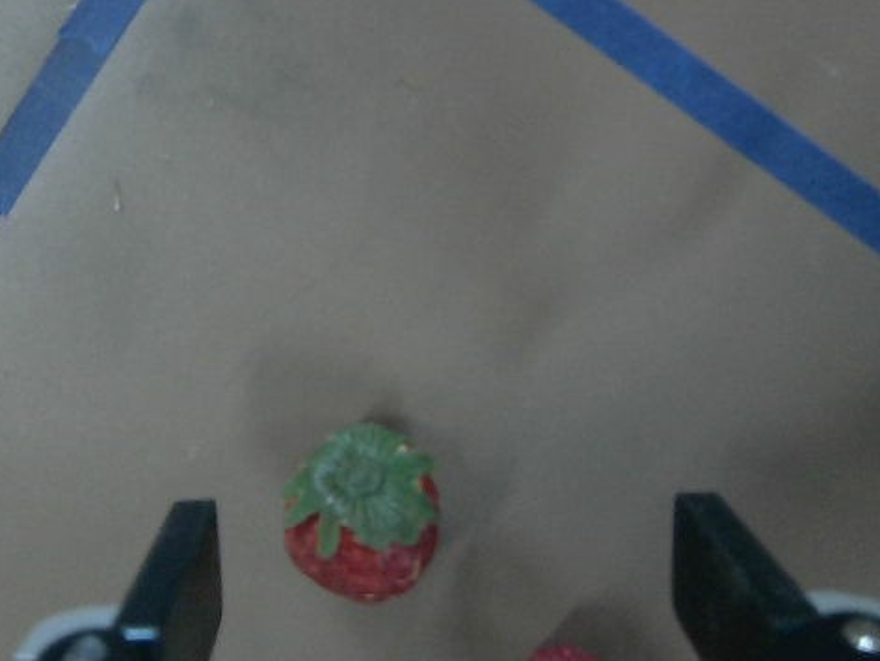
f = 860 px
Q1. Judging by the image, how wide do you think the plump red strawberry at pixel (363, 501) is (inches)? Just the number.
A1. 1.1

Q2. distance from camera to the plump red strawberry at pixel (363, 501) (inches)? Just the number.
A2. 6.4

